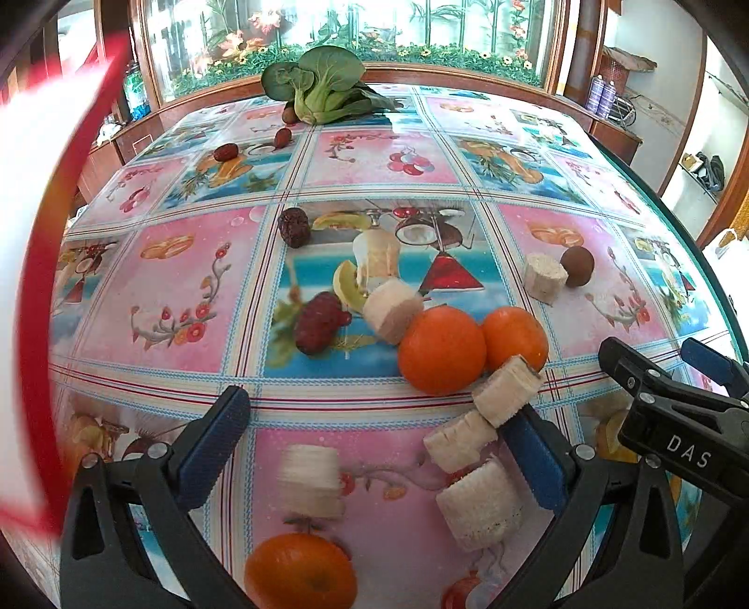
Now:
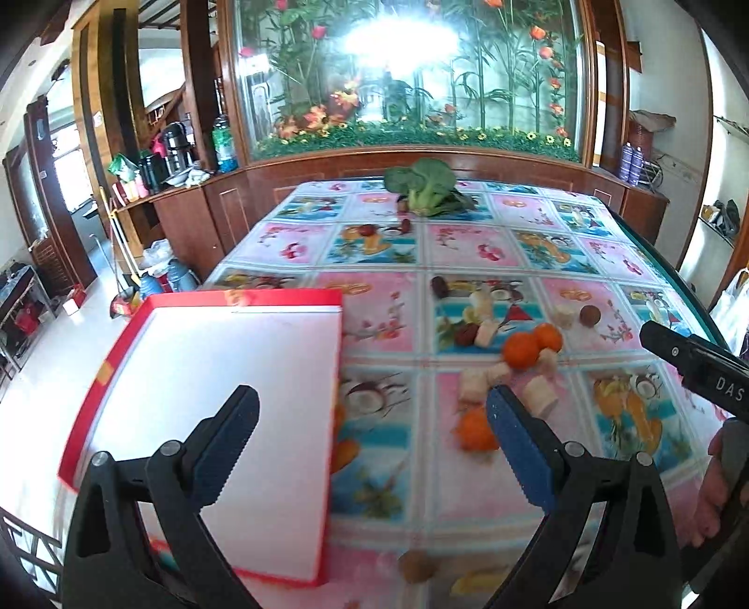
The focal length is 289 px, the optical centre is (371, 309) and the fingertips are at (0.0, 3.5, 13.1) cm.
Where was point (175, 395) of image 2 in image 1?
out of view
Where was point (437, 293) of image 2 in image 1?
[287, 239]
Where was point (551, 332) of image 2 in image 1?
[522, 331]
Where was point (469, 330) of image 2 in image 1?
[324, 314]
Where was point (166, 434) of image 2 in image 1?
out of view
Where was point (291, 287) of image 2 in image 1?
[108, 257]
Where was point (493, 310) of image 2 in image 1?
[398, 267]
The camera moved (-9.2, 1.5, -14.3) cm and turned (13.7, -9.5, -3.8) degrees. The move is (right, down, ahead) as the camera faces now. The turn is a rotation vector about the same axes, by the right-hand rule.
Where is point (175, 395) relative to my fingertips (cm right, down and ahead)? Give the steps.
Same point in image 1: out of view, so can't triangulate
Depth ≈ 21.6 cm
Right of the camera ≈ -18.3 cm
Down from the camera ≈ 8.1 cm
From the fingertips = (right, down, depth) - fingertips = (-18.3, 8.1, 21.6) - (0.0, 3.5, 13.1) = (-18.3, 4.6, 8.5) cm
Between the fingers? no
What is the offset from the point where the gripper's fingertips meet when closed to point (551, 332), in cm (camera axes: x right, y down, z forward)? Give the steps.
Same point in image 1: (522, 331)
Lens distortion: significant, but it mostly cancels in the depth
Without the rotation = (522, 331) rotated by (-13.7, 9.5, 3.8) degrees = (596, 424)
Parallax in y = 424 - 332 = 92 px
Pixels from centre = 424 - 309 = 115 px
Depth = (focal length * move down - pixels from centre * move ahead) / parallax = (289 * 1.5 - 115 * (-14.3)) / 92 = (433.5 - (-1644.5)) / 92 = 2078 / 92 = 22.6 cm
Right of the camera ≈ 16.5 cm
Down from the camera ≈ 2.1 cm
From the fingertips = (right, down, depth) - fingertips = (16.5, 2.1, 22.6) - (0.0, 3.5, 13.1) = (16.5, -1.4, 9.5) cm
Between the fingers? no
